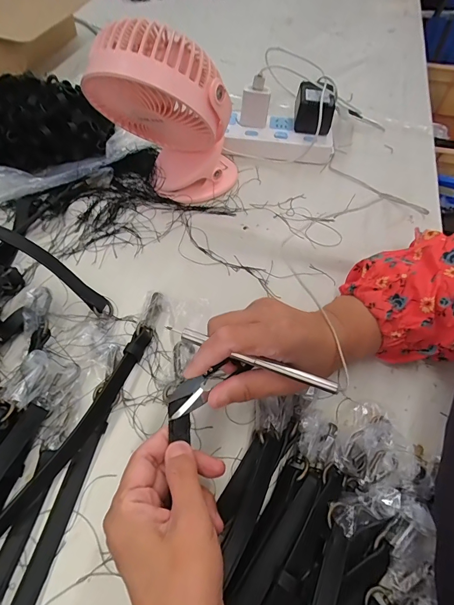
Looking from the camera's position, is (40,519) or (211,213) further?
(211,213)

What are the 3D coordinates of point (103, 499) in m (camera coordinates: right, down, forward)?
(-0.099, 0.157, 0.281)

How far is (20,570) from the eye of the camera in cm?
25.5

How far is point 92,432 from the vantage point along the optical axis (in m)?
0.298

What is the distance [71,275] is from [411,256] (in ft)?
1.089

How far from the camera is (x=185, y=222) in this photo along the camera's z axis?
418mm

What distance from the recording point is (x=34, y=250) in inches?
12.67

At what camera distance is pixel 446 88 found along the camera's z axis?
133.2 cm

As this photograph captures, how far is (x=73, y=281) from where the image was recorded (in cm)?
34.1

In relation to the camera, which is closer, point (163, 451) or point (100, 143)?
point (163, 451)

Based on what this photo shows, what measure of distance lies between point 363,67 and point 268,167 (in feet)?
1.194

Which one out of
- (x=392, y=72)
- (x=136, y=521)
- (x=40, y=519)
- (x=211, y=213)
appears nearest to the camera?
(x=136, y=521)

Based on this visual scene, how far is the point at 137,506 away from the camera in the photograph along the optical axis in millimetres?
216

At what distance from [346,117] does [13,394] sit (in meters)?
0.566

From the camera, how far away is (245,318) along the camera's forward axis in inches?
10.54

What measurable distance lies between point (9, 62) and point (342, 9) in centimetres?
59.1

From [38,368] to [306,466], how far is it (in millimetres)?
236

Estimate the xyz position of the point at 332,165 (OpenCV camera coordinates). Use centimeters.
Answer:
(15.2, -19.7, 50.5)

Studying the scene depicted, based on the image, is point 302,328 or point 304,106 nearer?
point 302,328

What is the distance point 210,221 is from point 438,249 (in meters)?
0.241

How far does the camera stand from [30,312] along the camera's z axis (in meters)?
0.338

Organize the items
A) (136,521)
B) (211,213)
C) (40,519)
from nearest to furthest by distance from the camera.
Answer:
(136,521) < (40,519) < (211,213)

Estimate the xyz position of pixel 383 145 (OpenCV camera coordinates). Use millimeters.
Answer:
(239, -240, 538)
